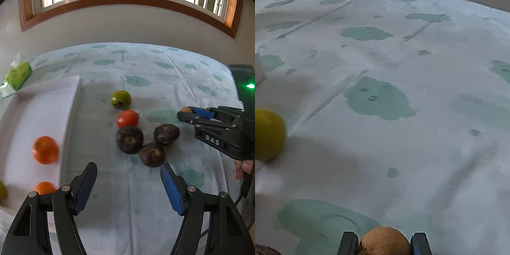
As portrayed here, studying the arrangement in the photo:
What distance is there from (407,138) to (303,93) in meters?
0.107

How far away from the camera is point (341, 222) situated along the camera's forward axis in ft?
0.439

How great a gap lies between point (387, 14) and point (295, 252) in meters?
0.346

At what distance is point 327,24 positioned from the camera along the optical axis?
1.178ft

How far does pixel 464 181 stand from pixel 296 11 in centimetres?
43.2

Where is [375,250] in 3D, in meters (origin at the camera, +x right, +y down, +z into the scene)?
(-0.003, 0.050, 0.101)

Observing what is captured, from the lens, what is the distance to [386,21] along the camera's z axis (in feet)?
1.142

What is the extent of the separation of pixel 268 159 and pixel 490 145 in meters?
0.151

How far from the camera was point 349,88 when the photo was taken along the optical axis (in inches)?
8.92

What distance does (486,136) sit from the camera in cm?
17.6

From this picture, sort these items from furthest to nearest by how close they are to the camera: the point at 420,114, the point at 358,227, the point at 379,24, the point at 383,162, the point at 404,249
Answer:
the point at 379,24, the point at 420,114, the point at 383,162, the point at 358,227, the point at 404,249

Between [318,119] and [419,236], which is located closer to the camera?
[419,236]

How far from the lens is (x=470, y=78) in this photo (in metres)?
0.231

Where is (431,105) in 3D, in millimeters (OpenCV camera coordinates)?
(38, -17, 203)

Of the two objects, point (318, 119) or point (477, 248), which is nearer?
point (477, 248)

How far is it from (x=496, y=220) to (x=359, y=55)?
210mm

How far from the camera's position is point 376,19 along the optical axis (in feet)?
1.174

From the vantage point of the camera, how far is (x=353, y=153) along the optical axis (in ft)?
0.559

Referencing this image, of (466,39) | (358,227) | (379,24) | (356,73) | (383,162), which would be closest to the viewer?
(358,227)

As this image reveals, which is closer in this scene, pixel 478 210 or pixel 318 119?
pixel 478 210

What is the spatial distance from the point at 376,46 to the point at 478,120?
0.492ft

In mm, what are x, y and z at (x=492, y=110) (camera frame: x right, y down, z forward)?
(85, -16, 197)

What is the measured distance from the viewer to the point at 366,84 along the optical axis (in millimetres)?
230
